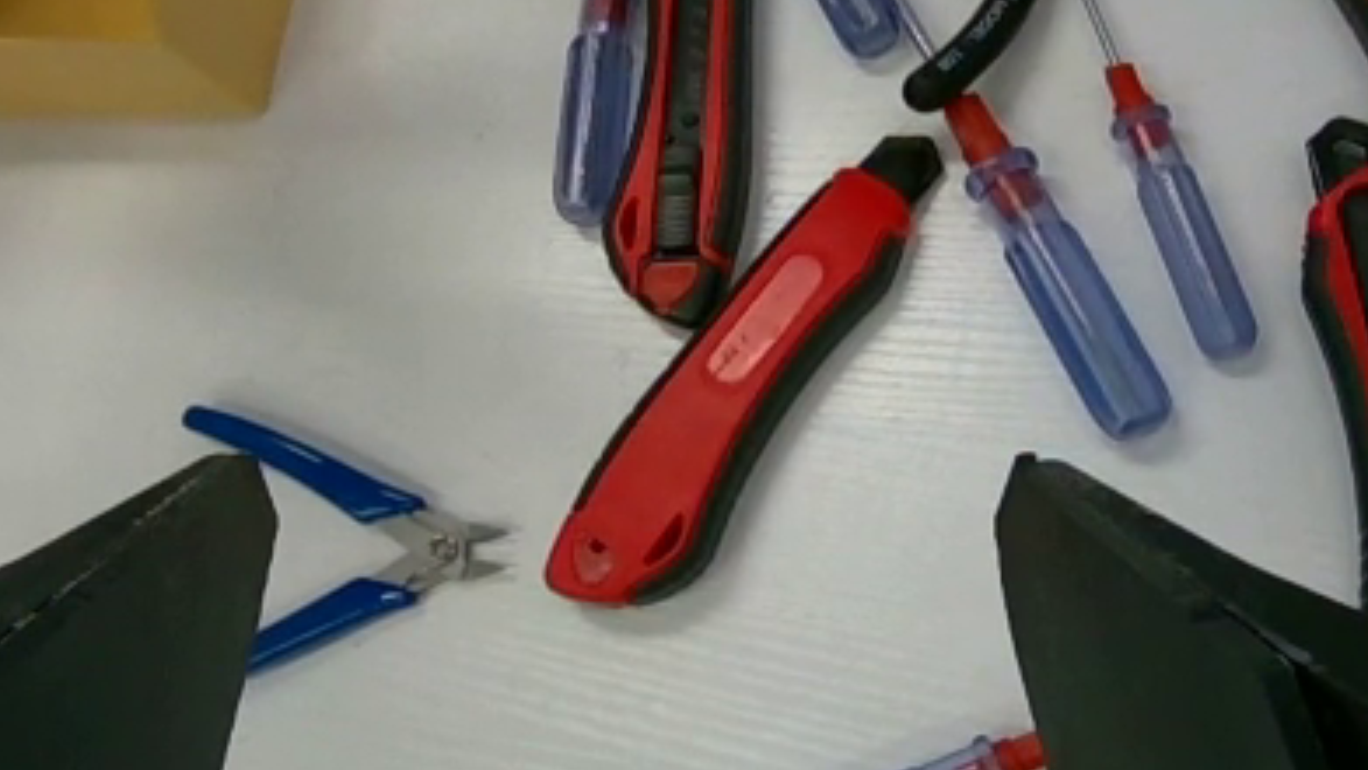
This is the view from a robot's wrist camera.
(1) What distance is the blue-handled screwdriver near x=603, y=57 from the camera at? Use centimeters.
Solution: 41.9 centimeters.
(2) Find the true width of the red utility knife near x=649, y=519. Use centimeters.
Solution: Around 3.1 centimeters, I'd say.
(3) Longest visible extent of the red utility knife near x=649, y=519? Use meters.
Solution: Around 0.152 meters long.
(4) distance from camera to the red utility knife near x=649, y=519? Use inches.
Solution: The camera is 14.3 inches from the red utility knife near x=649, y=519.
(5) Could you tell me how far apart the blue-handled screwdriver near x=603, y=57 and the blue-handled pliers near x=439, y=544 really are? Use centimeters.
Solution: They're about 15.3 centimeters apart.
